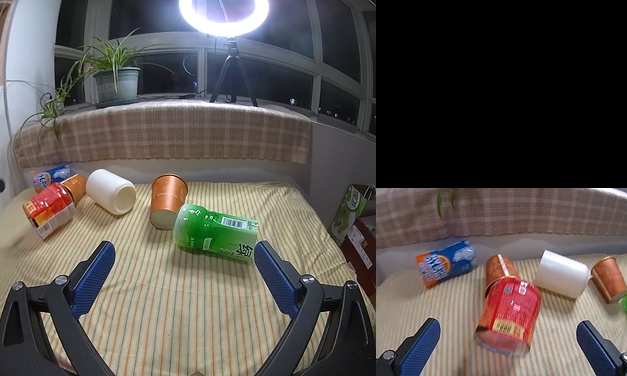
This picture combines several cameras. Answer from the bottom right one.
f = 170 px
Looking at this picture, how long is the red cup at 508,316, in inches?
4.5 inches
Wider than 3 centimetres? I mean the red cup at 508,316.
Yes
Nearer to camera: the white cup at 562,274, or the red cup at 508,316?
The red cup
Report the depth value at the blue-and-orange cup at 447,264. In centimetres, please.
30.2 centimetres
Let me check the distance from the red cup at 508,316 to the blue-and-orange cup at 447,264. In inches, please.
6.8 inches
